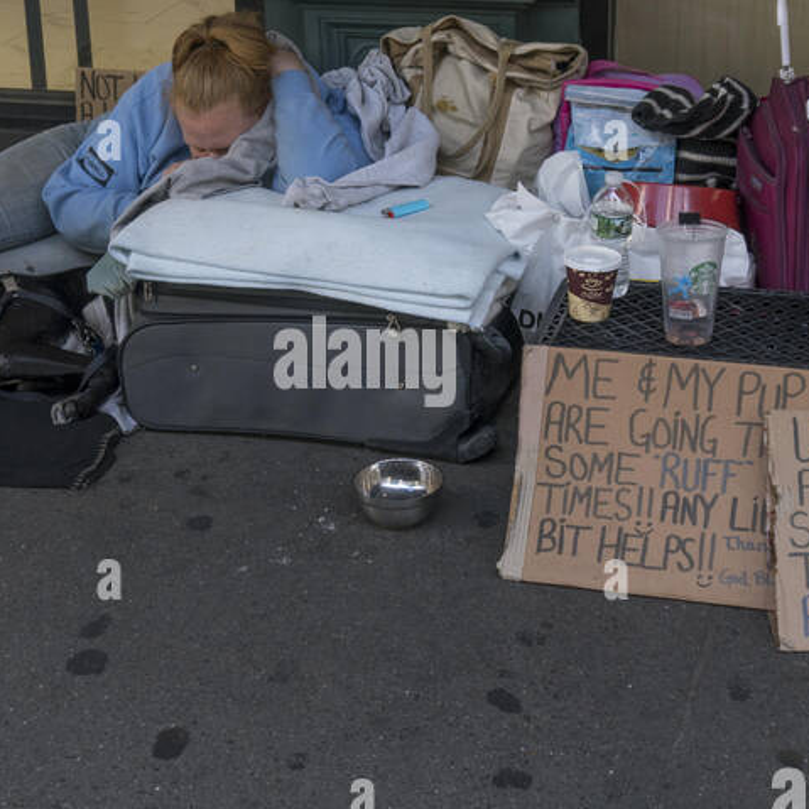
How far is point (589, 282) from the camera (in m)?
3.727
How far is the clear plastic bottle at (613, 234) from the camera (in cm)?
386.9
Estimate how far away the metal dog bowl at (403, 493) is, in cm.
379.5
